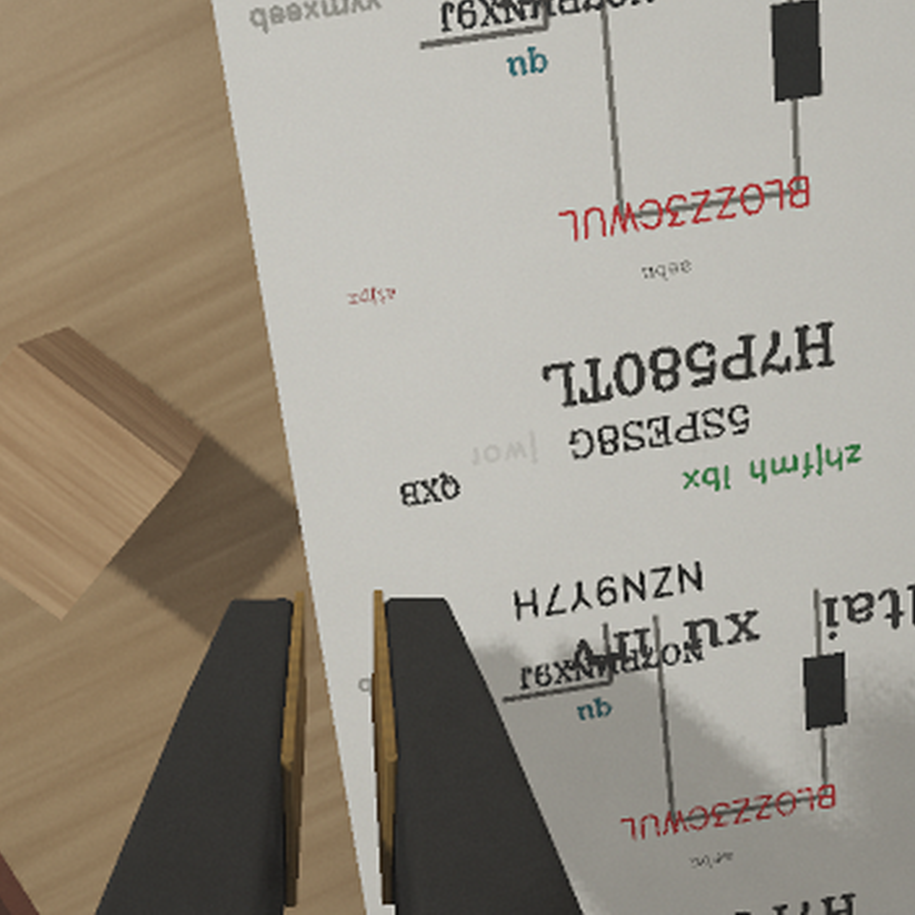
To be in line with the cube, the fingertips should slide 3.8 centimeters left.
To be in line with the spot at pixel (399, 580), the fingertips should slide 0.9 centimeters right.
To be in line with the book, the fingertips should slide 6.5 centimeters right.
